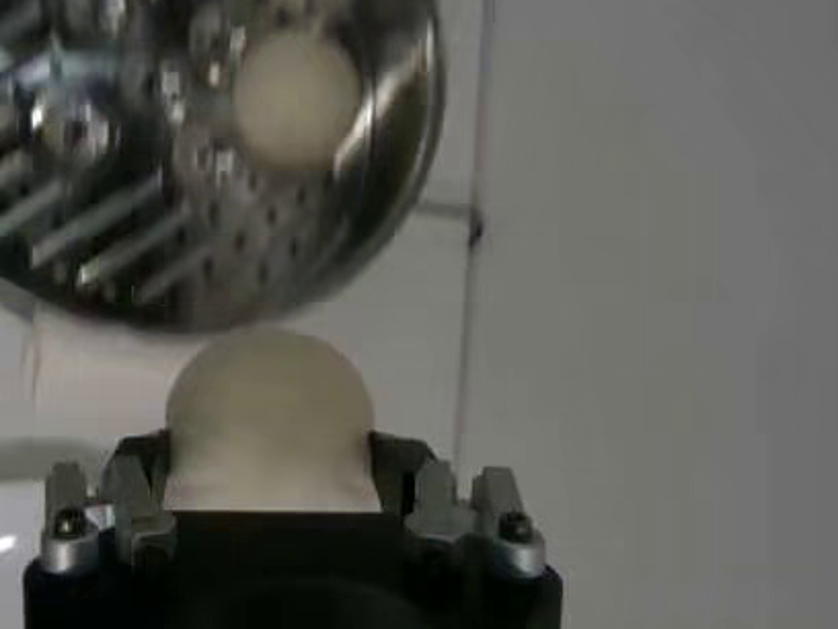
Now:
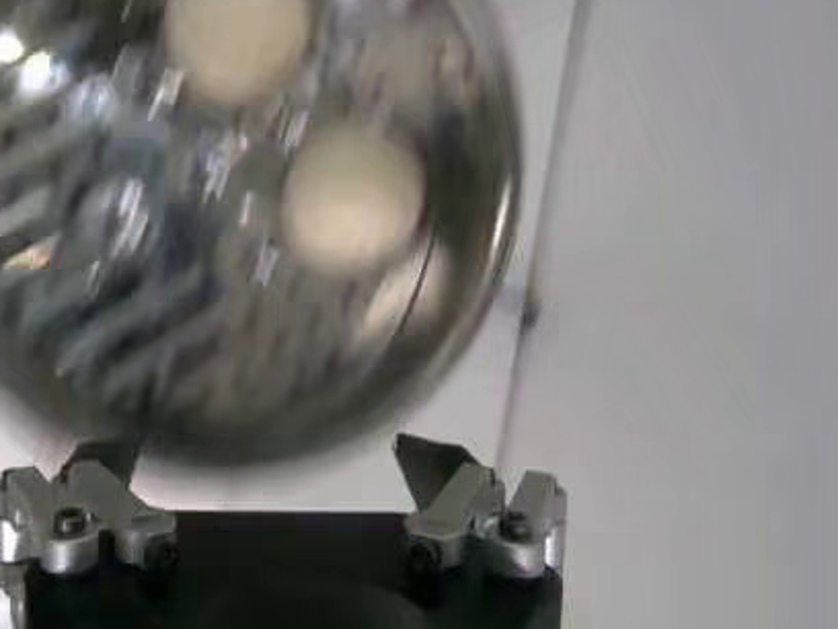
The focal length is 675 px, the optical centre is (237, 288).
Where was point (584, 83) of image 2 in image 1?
[497, 34]
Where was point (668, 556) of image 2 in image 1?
[615, 463]
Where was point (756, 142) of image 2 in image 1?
[657, 81]
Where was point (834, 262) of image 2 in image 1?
[737, 185]
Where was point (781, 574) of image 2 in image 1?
[718, 472]
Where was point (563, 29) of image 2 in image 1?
out of view
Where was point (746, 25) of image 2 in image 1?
out of view
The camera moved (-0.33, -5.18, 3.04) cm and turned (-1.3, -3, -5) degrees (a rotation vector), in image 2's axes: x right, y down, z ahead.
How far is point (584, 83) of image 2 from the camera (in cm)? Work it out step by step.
Match in image 1: (497, 34)
Lens distortion: small
With the camera's turn undone = (497, 34) rotated by (1.3, 3, 5) degrees = (564, 36)
Shift in y = 36 − 83 = -47 px
Pixels from centre = 36 − 288 = -252 px
Depth = (focal length × move down − pixels from centre × move ahead) ÷ shift = (675 × (-5.18) − (-252) × 3.04) ÷ (-47) = (-3496.5 − (-766.08)) ÷ (-47) = -2730.42 ÷ (-47) = 58.1 cm
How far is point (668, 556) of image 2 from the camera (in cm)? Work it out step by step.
Match in image 1: (615, 463)
Lens distortion: small
With the camera's turn undone = (615, 463) rotated by (1.3, 3, 5) degrees = (644, 486)
Shift in y = 486 − 556 = -70 px
Pixels from centre = 486 − 288 = 198 px
Depth = (focal length × move down − pixels from centre × move ahead) ÷ shift = (675 × (-5.18) − 198 × 3.04) ÷ (-70) = (-3496.5 − 601.92) ÷ (-70) = -4098.42 ÷ (-70) = 58.5 cm
